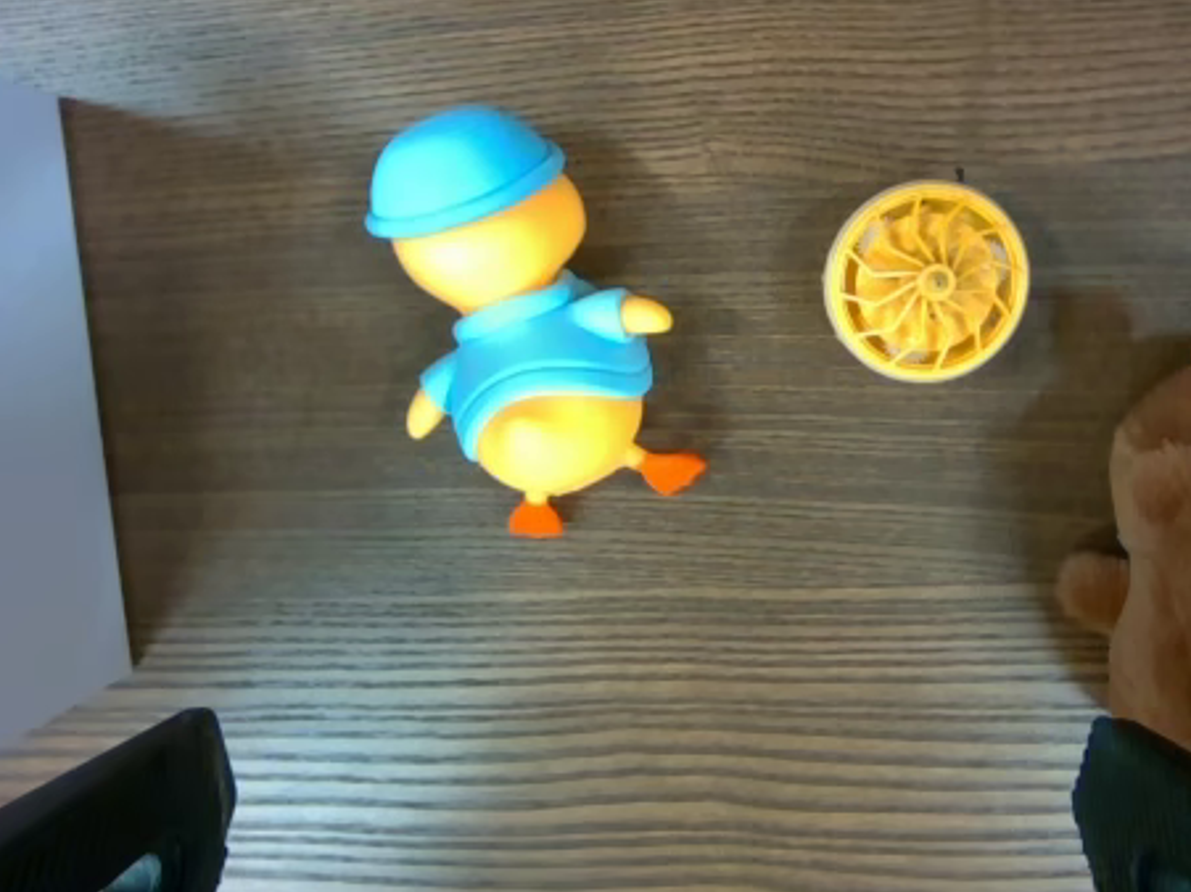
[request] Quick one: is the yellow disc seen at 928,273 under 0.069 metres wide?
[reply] yep
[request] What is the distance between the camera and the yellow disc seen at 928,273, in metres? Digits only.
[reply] 0.219
